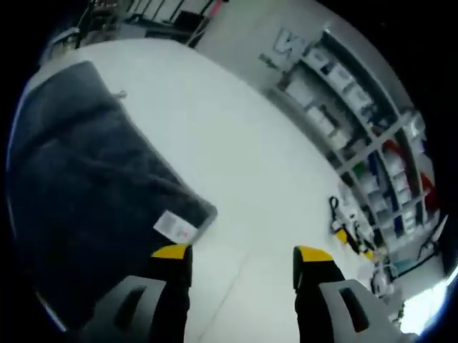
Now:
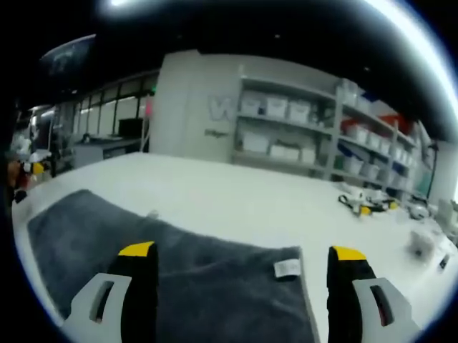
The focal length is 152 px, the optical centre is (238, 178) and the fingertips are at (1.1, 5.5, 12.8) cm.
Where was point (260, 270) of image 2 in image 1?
[145, 204]
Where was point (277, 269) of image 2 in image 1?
[161, 219]
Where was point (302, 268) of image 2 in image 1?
[193, 242]
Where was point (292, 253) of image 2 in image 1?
[198, 213]
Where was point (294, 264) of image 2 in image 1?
[183, 231]
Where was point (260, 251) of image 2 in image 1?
[166, 183]
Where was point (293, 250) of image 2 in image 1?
[203, 210]
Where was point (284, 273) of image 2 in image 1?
[163, 230]
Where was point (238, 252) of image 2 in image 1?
[145, 168]
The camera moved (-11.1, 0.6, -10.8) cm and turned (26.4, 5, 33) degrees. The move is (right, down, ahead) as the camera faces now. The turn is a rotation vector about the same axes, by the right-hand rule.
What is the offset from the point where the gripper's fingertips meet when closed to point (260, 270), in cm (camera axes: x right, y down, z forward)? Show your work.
Match in image 1: (145, 204)
Lens distortion: too large to triangulate
Estimated depth ≈ 22.3 cm
Right of the camera ≈ 3.7 cm
Down from the camera ≈ 15.7 cm
From the fingertips = (right, down, depth) − fingertips = (3.7, 15.7, 22.3) − (1.1, 5.5, 12.8) = (2.6, 10.2, 9.5) cm
Would closing now pinch that exact spot? no
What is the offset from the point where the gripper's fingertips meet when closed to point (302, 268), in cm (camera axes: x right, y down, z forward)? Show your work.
Match in image 1: (193, 242)
Lens distortion: too large to triangulate
Estimated depth ≈ 22.8 cm
Right of the camera ≈ 11.8 cm
Down from the camera ≈ 16.7 cm
From the fingertips = (right, down, depth) − fingertips = (11.8, 16.7, 22.8) − (1.1, 5.5, 12.8) = (10.7, 11.2, 10.0) cm
Would closing now pinch that exact spot? no
